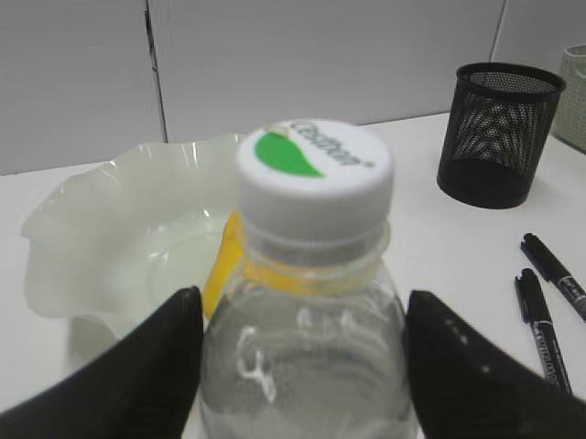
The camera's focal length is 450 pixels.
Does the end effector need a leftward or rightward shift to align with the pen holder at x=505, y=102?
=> That's right.
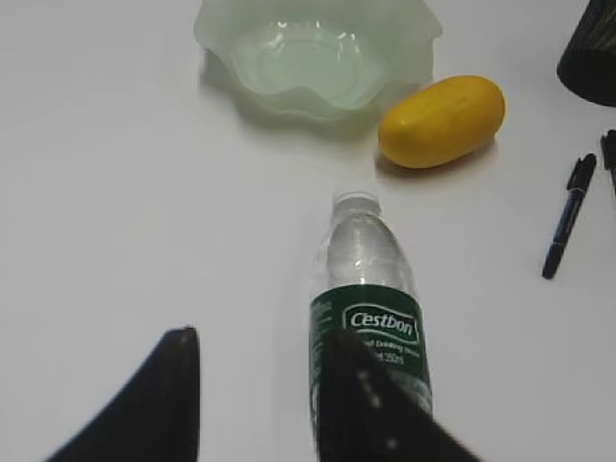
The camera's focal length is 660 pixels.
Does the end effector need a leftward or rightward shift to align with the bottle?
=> That's right.
